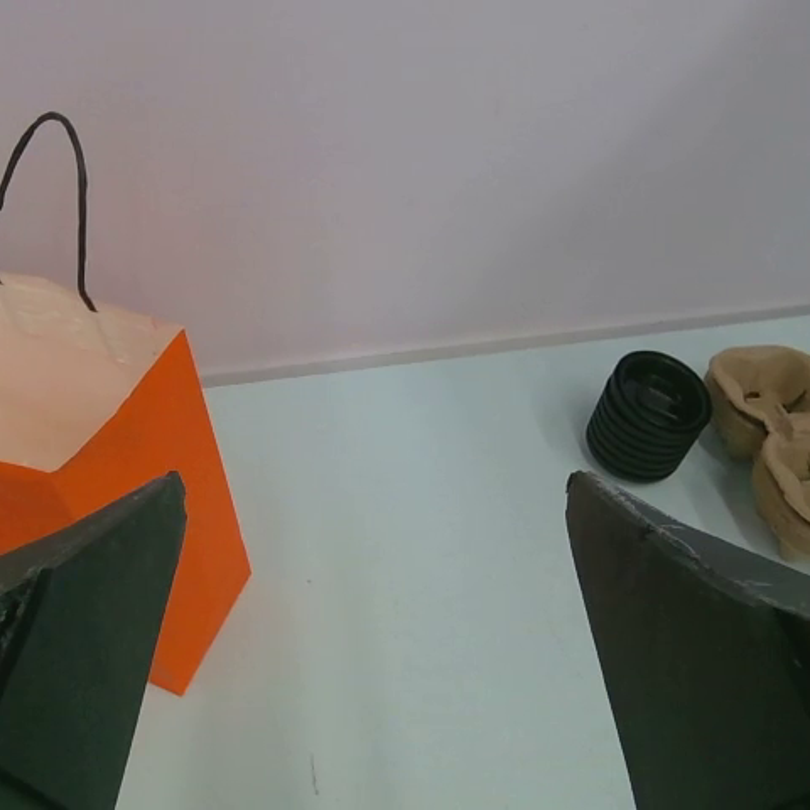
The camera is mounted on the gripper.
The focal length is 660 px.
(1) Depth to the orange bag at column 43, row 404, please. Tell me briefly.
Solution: About 48.5 cm.
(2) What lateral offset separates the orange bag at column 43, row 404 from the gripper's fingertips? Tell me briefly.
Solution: Estimate: 24.7 cm left.
